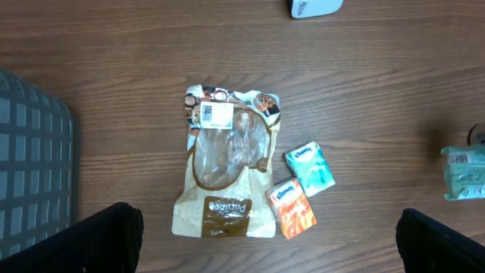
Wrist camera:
Distance of the teal tissue pack located at (305, 160) from the gripper fingertips (centimetres)?
~32.3 centimeters.

quick check: the brown snack bag located at (222, 206) left or right of the tool tip
Left.

Please say whether the white barcode sticker located at (216, 110) lies to the right of the robot's hand.
Nope.

